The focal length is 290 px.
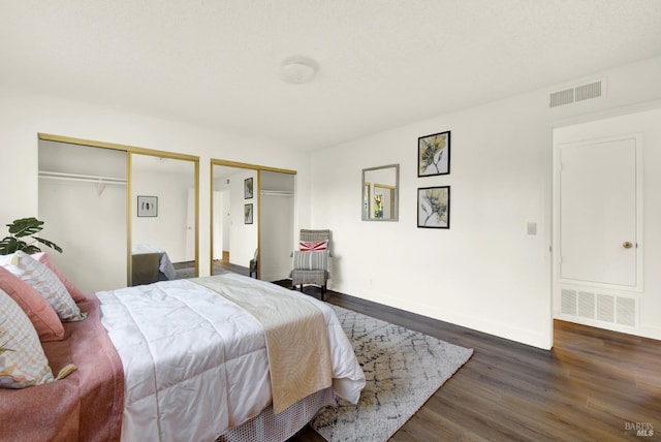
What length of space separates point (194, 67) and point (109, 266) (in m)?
2.48

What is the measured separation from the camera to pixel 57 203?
308 cm

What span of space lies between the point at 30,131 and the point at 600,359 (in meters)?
5.76

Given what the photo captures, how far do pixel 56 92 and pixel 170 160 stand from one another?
121 centimetres

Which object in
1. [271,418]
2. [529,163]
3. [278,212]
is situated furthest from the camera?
[278,212]

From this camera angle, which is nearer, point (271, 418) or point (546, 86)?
point (271, 418)

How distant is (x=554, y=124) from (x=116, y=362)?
3.63 meters

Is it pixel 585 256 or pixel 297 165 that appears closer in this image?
pixel 585 256

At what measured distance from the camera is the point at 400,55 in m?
2.23

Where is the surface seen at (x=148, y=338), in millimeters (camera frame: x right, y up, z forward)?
(-860, -553, 1376)

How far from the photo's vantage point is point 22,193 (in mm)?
2842

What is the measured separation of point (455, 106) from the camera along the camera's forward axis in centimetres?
323

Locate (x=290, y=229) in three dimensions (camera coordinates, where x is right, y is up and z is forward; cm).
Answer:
(-71, -16, 522)

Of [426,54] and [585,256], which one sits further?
[585,256]

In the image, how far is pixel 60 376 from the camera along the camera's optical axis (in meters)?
1.08

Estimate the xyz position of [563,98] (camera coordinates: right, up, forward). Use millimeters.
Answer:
(2128, 1118, 2664)

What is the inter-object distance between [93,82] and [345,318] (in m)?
3.52

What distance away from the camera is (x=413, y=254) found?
3.84m

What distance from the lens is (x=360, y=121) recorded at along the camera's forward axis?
3.76 metres

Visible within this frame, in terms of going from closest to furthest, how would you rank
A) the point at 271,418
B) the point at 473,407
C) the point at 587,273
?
the point at 271,418 → the point at 473,407 → the point at 587,273

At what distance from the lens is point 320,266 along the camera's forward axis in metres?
4.51

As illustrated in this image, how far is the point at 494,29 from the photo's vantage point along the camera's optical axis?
193 centimetres

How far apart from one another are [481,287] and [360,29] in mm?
2801
